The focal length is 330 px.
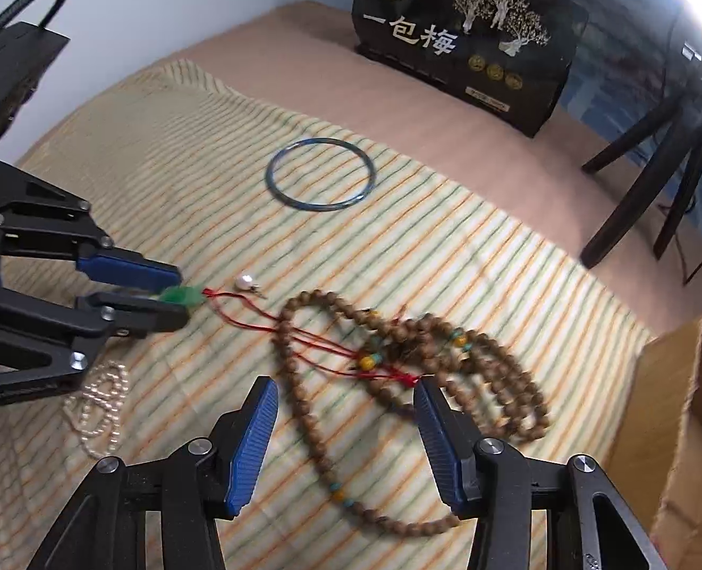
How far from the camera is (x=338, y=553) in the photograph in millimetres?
103

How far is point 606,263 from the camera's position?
19.5 centimetres

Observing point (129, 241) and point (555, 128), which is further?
point (555, 128)

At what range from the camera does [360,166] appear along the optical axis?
0.21 metres

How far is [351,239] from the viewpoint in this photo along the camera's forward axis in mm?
180

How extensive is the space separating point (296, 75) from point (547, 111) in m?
0.25

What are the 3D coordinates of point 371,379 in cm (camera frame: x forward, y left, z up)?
(14.2, -0.9, -4.2)

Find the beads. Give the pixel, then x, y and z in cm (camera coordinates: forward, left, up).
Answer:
[406,355], at (14.6, -2.5, -3.2)

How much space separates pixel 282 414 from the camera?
0.435 feet

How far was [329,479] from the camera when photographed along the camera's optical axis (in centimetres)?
12.0

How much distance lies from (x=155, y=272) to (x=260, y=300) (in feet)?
0.19

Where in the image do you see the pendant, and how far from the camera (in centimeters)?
(181, 295), 15.5 centimeters

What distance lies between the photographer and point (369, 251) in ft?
0.58

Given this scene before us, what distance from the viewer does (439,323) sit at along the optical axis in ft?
0.51

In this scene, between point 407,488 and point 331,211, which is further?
point 331,211

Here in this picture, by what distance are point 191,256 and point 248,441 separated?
126 mm

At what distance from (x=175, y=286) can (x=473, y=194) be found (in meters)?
0.19

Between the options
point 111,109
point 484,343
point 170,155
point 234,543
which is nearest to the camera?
point 234,543

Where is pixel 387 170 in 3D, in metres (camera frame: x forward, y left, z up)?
(0.210, -0.025, 0.077)
